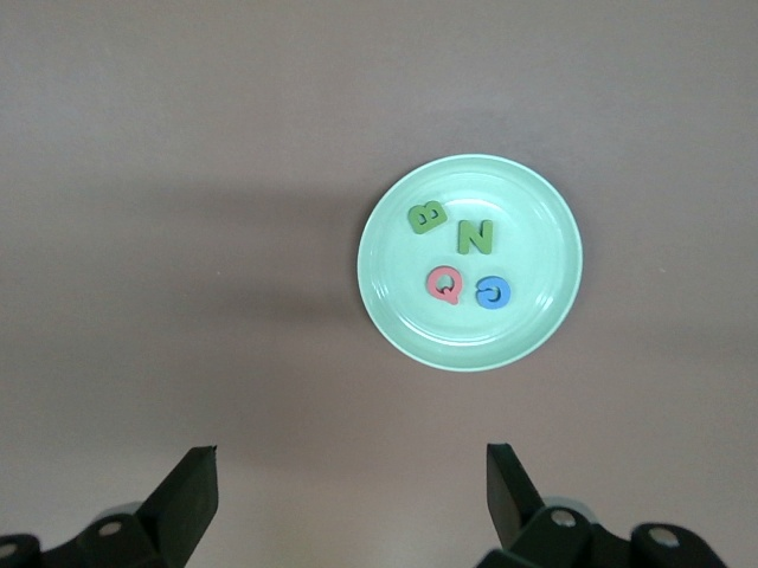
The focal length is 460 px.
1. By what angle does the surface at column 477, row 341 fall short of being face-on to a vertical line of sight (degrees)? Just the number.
23
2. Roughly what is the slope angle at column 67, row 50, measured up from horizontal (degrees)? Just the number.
0
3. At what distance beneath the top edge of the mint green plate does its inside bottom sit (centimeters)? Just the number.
1.9
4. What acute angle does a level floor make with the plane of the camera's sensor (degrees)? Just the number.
15
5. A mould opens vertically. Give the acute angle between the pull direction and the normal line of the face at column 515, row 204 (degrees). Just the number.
10
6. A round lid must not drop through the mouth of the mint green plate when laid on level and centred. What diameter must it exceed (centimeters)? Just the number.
18.7
